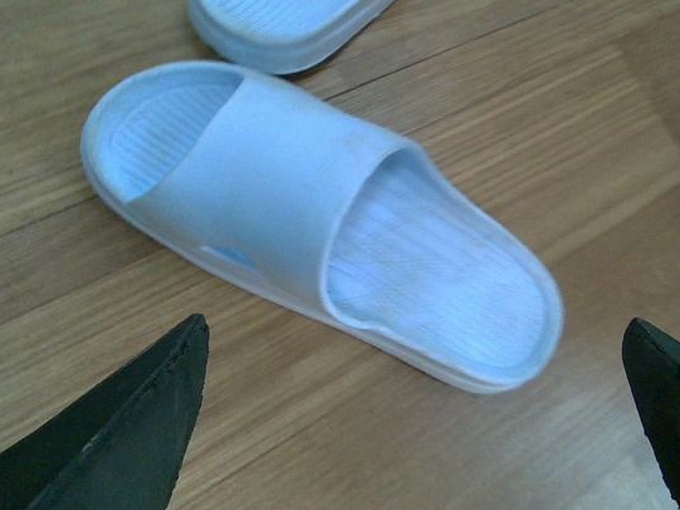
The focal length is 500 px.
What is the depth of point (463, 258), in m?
0.248
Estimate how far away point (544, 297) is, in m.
0.256
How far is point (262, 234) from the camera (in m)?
0.189
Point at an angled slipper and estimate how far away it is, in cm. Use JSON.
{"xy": [313, 214], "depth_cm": 18.1}
